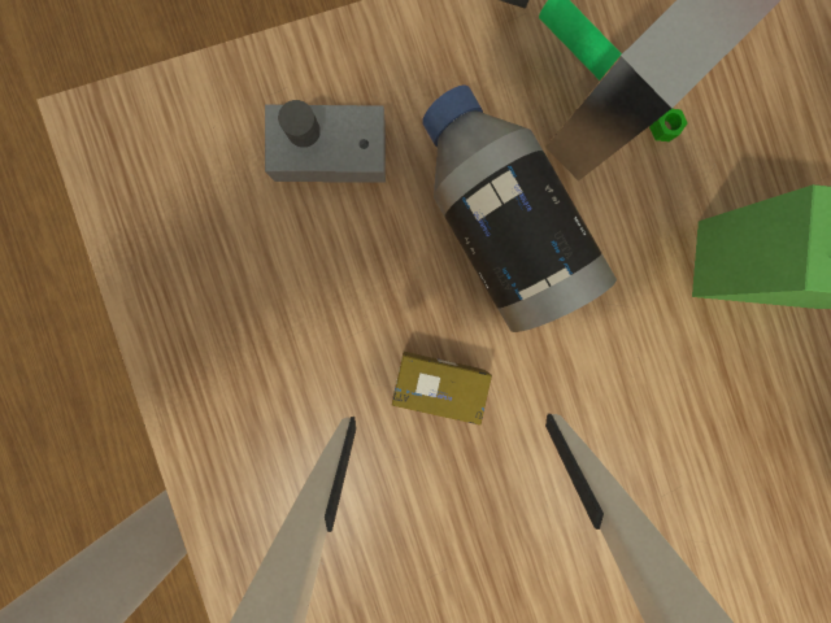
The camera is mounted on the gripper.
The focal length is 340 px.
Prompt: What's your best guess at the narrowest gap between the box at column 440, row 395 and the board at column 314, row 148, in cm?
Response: 10.6

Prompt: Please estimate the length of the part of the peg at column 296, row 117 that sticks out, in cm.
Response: 1.3

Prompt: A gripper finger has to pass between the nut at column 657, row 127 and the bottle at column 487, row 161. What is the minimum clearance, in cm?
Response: 9.0

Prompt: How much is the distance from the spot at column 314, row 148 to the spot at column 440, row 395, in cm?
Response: 15.8

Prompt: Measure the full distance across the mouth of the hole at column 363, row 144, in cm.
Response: 0.6

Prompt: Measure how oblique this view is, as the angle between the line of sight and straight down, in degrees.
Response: 2

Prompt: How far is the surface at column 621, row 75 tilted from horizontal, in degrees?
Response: 90

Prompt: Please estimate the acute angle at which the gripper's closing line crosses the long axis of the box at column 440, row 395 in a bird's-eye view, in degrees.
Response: 14

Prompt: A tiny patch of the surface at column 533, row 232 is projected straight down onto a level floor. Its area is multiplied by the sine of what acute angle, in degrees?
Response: 79

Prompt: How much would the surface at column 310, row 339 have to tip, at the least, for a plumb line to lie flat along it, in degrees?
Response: 90

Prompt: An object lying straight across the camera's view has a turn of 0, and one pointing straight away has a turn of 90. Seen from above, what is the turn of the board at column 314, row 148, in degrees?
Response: 0

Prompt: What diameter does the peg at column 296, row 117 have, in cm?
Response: 1.9

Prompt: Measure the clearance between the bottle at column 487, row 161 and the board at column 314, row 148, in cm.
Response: 2.4

